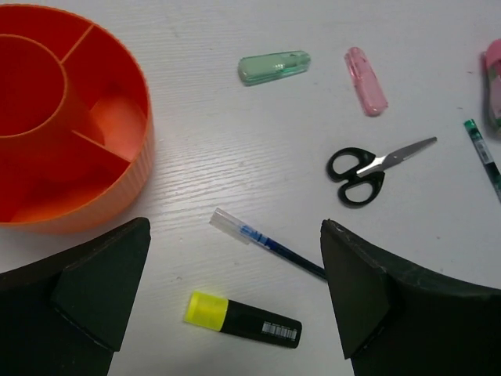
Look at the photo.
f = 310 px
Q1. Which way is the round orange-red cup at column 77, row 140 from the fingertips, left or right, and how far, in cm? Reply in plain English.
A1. Measured sideways from the fingers, the position of the round orange-red cup at column 77, row 140 is 10.3cm left.

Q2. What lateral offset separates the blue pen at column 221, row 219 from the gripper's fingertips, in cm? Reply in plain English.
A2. The lateral move that lines the hand up with the blue pen at column 221, row 219 is 1.7cm left.

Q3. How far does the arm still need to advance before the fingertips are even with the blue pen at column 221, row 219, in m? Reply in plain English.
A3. The axial distance from the jaws to the blue pen at column 221, row 219 is 0.082m.

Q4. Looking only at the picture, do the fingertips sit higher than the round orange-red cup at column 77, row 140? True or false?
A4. False.

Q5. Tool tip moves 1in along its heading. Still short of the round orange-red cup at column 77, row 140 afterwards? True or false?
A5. true

